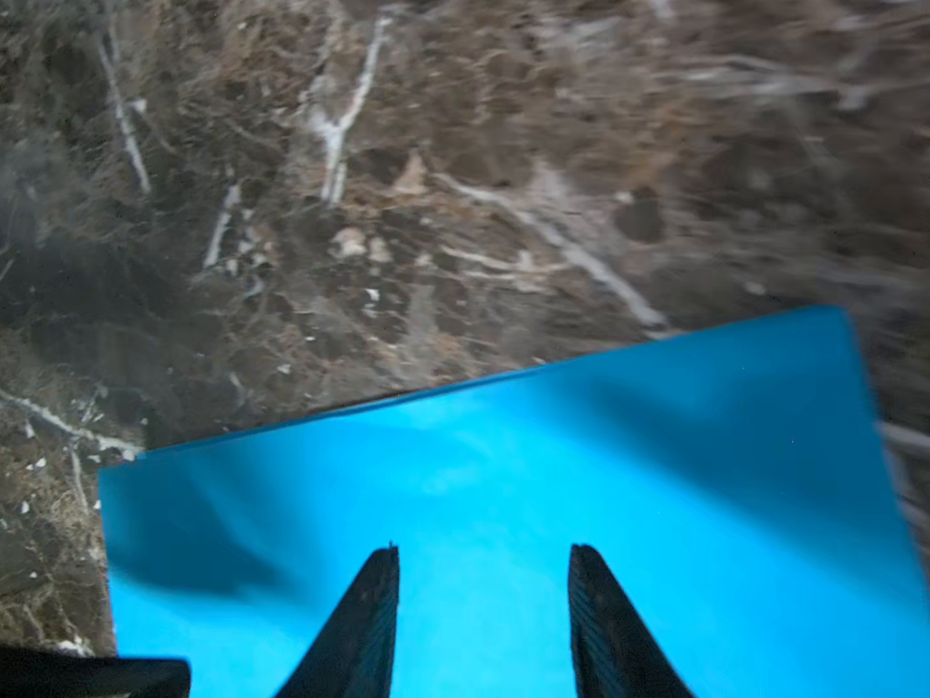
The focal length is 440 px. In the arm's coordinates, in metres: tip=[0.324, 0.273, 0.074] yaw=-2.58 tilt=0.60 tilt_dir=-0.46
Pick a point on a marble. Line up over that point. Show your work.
Marble: at (241, 188)
Where the gripper would land: (536, 481)
Error right in the picture ≈ -0.134 m
Error up in the picture ≈ 0.107 m
Picture right, in the arm's axes = (cos(yaw), sin(yaw)) = (cos(-2.58), sin(-2.58)) = (-0.846, -0.533)
Picture up, in the arm's axes = (-sin(yaw), cos(yaw)) = (0.533, -0.846)
Move = error right × picture right + error up × picture up = -0.134 × (-0.846, -0.533) + 0.107 × (0.533, -0.846) = (0.170, -0.019) m
Goal = tip + move = (0.324, 0.273) + (0.170, -0.019) = (0.494, 0.254) m
Length of the move = √(0.170² + (-0.019)²) = 0.171 m
Lined up before moving (within 0.02 m)? 0.171 ≥ 0.02, so no
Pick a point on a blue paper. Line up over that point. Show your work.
Blue paper: at (693, 452)
Where the gripper would land: (536, 481)
Error right in the picture ≈ 0.048 m
Error up in the picture ≈ 0.013 m
Picture right, in the arm's axes = (cos(yaw), sin(yaw)) = (cos(-2.58), sin(-2.58)) = (-0.846, -0.533)
Picture up, in the arm's axes = (-sin(yaw), cos(yaw)) = (0.533, -0.846)
Move = error right × picture right + error up × picture up = 0.048 × (-0.846, -0.533) + 0.013 × (0.533, -0.846) = (-0.034, -0.037) m
Goal = tip + move = (0.324, 0.273) + (-0.034, -0.037) = (0.290, 0.236) m
Length of the move = √((-0.034)² + (-0.037)²) = 0.050 m
Lined up before moving (within 0.02 m)? 0.050 ≥ 0.02, so no
